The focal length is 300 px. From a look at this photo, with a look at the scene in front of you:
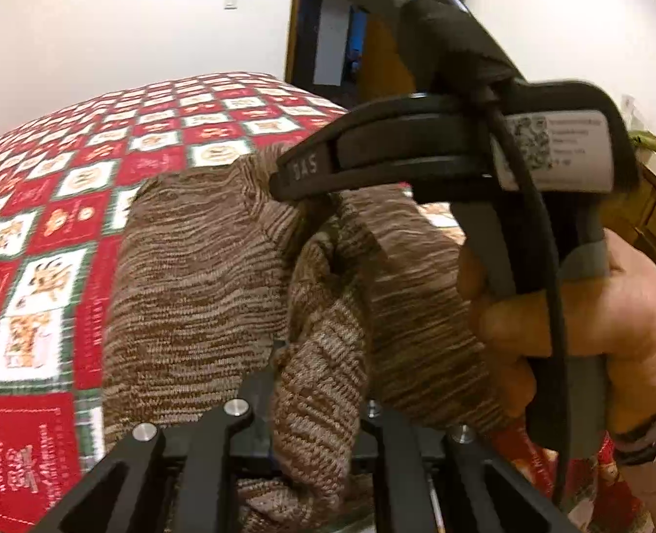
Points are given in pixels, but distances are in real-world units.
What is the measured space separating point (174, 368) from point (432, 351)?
0.120 m

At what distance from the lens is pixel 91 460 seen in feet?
0.286

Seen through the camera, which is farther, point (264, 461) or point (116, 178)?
point (116, 178)

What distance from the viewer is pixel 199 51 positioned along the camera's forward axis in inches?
51.51

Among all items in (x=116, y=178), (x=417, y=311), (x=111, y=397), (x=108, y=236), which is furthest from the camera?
(x=116, y=178)

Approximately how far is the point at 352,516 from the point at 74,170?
1.609 ft

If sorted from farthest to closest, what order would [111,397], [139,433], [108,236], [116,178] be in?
1. [116,178]
2. [108,236]
3. [111,397]
4. [139,433]

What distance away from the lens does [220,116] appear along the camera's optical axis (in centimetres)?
50.8

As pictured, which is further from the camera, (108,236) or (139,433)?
(108,236)

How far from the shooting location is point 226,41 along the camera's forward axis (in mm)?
1357

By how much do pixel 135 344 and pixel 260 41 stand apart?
2024 mm

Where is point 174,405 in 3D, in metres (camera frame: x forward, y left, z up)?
(0.099, 0.061, -0.055)

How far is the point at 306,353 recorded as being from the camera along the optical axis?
0.081m

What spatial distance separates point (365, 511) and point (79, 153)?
0.577 meters

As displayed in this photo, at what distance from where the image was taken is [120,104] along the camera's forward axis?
2.043 feet

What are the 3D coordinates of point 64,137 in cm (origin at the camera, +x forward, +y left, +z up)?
(41.2, 55.7, 29.0)

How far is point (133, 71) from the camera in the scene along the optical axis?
1148 millimetres

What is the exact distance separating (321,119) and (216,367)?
57.1 cm

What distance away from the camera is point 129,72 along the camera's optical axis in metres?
1.142

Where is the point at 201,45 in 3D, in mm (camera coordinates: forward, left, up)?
(1291, 704, 1320)

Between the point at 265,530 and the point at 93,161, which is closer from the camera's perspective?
the point at 265,530

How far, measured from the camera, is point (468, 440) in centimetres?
6.3

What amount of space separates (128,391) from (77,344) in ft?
0.267
